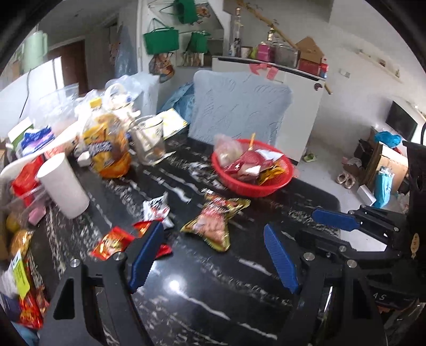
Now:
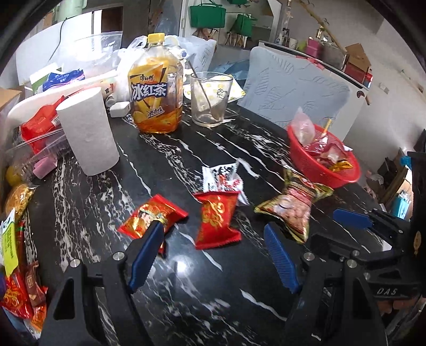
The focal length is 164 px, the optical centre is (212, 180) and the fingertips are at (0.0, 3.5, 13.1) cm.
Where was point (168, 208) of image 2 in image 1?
[121, 235]
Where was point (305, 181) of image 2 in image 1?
[218, 200]
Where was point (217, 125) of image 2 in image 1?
[160, 161]
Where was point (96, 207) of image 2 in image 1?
[78, 241]
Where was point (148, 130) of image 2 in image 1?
[108, 176]
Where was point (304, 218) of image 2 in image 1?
[218, 230]
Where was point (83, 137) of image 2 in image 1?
[60, 193]
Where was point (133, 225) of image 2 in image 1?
[100, 250]
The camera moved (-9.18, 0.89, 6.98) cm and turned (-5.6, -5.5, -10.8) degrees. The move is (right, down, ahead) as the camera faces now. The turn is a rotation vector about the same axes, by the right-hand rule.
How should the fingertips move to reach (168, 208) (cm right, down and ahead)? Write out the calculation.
In image 1: (121, 235)
Lens distortion: too large to triangulate
Depth ≈ 18.4 cm
Right of the camera ≈ -5.1 cm
Down from the camera ≈ 3.3 cm
Offset = (right, down, depth) - fingertips = (-5.1, 3.3, 18.4) - (0.0, 3.5, 13.1) = (-5.1, -0.2, 5.3) cm
Would closing now pinch that exact spot? no
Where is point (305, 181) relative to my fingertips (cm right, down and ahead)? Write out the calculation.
In image 1: (218, 200)
Lens distortion: too large to triangulate
Depth ≈ 18.7 cm
Right of the camera ≈ 12.0 cm
Down from the camera ≈ 0.1 cm
Offset = (right, down, depth) - fingertips = (12.0, 0.1, 18.7) - (0.0, 3.5, 13.1) = (12.0, -3.4, 5.6) cm
Would closing now pinch that exact spot? no
